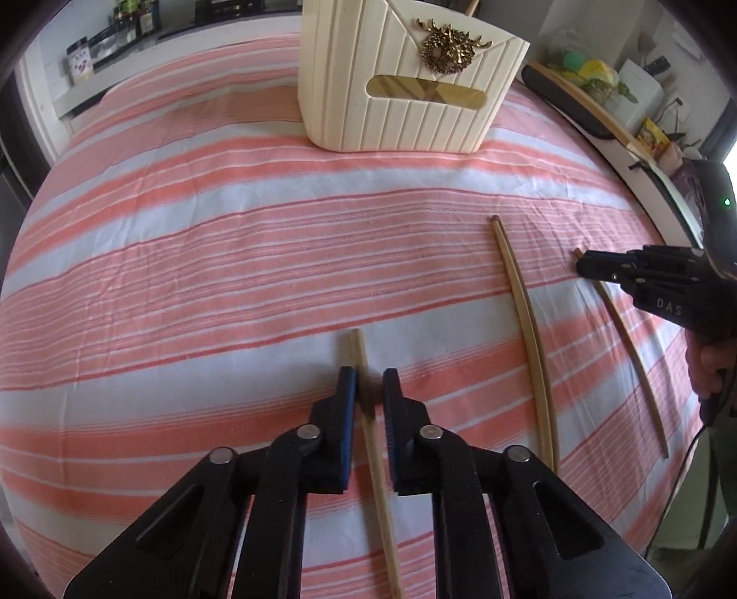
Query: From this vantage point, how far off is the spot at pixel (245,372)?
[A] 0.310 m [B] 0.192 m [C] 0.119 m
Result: [C]
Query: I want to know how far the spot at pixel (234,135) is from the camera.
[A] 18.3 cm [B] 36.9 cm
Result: [A]
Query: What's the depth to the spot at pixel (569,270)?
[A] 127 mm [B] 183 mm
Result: [B]
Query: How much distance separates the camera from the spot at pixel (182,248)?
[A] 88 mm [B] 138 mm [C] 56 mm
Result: [B]
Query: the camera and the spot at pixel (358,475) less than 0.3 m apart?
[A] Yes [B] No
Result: [A]
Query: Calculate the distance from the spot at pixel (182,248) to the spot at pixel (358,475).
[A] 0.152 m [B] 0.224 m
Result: [A]
